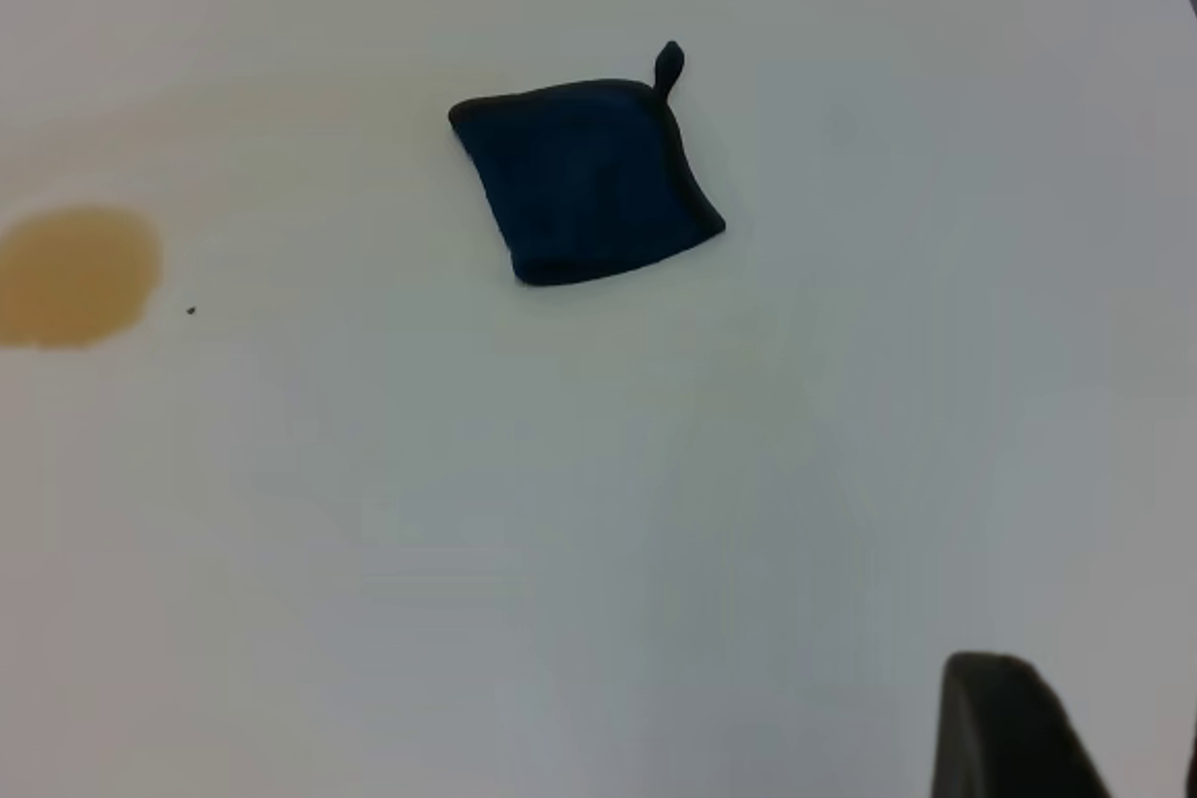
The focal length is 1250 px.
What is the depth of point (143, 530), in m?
0.52
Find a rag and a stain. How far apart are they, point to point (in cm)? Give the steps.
Rag: at (586, 180), depth ~ 61.4 cm
Stain: at (63, 275), depth ~ 59.2 cm
Offset in the image plane ~ 24.8 cm
Depth offset = 61.4 - 59.2 = 2.2 cm
Straight-line distance = sqrt(offset in the image plane**2 + depth offset**2) = sqrt(24.8**2 + 2.2**2) = 24.9 cm
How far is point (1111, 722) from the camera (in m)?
0.48
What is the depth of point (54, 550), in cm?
51.8
